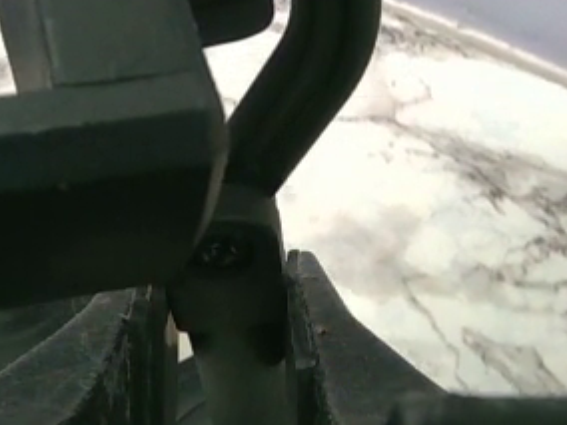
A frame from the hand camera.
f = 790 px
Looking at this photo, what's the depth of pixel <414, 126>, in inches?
15.1

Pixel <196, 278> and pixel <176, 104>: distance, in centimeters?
5.8

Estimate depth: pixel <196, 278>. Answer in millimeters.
126

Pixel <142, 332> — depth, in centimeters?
10.6

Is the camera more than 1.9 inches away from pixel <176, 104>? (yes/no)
yes

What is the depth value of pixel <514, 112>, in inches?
15.5

